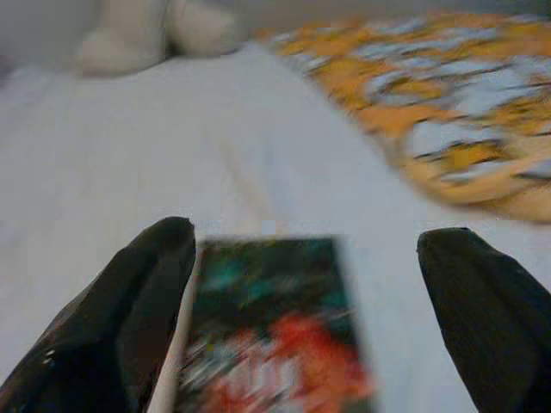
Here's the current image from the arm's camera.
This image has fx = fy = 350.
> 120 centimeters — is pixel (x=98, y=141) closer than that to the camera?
Yes
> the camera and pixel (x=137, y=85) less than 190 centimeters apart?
Yes
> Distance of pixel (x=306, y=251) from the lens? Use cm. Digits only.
35.3
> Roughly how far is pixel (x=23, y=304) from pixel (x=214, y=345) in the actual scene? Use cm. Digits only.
21.1
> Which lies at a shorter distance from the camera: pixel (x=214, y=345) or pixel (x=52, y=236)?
pixel (x=214, y=345)
